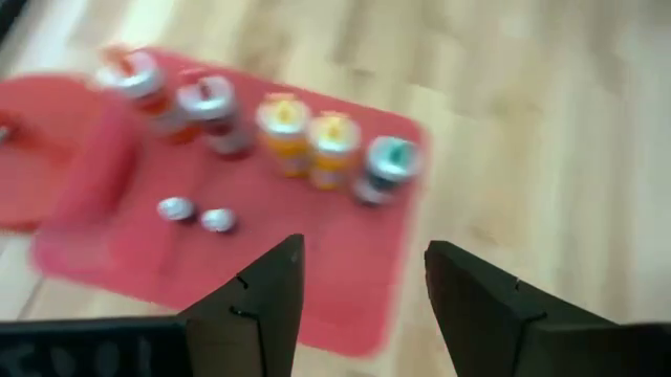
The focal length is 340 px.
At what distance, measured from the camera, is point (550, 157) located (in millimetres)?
375

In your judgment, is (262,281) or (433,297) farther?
(433,297)

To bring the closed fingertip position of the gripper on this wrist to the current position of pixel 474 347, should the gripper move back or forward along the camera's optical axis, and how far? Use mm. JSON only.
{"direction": "back", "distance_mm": 33}

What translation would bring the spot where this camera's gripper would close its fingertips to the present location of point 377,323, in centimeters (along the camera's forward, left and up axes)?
(19.6, -2.6, -9.9)

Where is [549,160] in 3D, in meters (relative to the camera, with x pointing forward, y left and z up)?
(0.374, -0.235, 0.035)

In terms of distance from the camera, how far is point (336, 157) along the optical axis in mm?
246

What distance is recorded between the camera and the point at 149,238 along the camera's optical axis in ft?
1.005

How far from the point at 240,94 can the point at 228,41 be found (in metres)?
0.079

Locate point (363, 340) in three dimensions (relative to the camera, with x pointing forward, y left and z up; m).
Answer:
(0.300, -0.022, -0.132)

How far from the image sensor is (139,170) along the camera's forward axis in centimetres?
31.7

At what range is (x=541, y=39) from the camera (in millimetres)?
420

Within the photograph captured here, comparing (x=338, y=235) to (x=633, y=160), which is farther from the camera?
(x=633, y=160)

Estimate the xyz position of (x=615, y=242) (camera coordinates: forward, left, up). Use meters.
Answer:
(0.353, -0.292, -0.053)

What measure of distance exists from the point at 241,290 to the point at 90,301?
1.010ft

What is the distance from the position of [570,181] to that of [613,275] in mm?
104

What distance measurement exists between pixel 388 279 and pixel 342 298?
0.047 metres

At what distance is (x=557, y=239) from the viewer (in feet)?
1.143

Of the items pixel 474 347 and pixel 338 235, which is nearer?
pixel 474 347

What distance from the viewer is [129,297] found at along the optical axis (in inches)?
11.64

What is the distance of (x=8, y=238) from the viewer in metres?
0.303

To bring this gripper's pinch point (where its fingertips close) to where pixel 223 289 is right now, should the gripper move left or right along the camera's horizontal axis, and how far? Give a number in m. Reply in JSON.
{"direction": "left", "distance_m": 0.033}

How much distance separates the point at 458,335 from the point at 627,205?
1.319ft

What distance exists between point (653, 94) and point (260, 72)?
1.510 feet

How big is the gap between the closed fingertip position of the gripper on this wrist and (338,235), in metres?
0.220

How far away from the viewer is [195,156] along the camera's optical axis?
1.063 feet

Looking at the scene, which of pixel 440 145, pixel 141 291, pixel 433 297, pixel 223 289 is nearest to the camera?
pixel 223 289

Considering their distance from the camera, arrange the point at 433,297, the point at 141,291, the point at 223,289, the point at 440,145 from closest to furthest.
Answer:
1. the point at 223,289
2. the point at 433,297
3. the point at 141,291
4. the point at 440,145
